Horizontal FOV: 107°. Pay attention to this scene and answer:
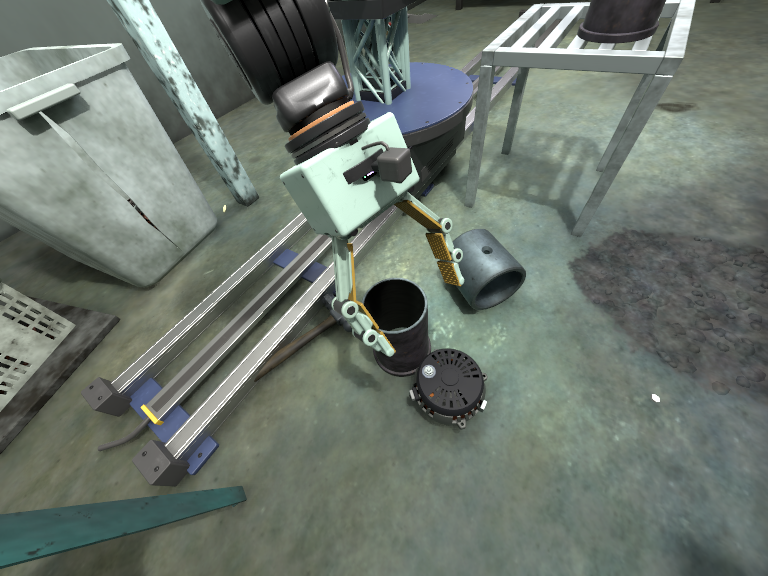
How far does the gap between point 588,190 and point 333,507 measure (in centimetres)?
101.6

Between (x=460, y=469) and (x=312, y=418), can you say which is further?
(x=312, y=418)

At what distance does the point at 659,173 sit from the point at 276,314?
1.169 meters

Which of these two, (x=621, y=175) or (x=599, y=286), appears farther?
(x=621, y=175)

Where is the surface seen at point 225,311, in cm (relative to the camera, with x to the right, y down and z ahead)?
(-41.5, 6.2, 74.9)

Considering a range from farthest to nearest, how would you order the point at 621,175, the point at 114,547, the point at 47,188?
1. the point at 621,175
2. the point at 47,188
3. the point at 114,547

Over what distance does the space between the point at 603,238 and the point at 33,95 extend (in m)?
1.252

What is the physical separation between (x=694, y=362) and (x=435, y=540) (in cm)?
56.4

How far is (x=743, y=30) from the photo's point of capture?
136.3 centimetres

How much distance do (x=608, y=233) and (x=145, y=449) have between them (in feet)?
3.652

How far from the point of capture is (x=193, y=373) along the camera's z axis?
621 millimetres

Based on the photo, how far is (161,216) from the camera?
0.796m

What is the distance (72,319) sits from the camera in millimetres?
772

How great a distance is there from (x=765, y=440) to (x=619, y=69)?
25.43 inches

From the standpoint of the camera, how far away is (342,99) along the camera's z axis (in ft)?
0.880

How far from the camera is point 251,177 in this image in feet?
3.740

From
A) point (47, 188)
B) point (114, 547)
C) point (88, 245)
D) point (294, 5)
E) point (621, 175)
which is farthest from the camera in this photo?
point (621, 175)

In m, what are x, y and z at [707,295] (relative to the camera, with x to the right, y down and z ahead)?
(0.684, 0.016, 0.604)

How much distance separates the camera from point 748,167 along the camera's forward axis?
815 millimetres

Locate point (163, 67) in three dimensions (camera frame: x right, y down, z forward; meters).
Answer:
(-0.533, -0.533, 0.691)

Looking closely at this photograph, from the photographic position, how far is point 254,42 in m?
0.221

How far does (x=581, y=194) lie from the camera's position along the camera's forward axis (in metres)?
0.838

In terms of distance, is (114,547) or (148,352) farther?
(148,352)
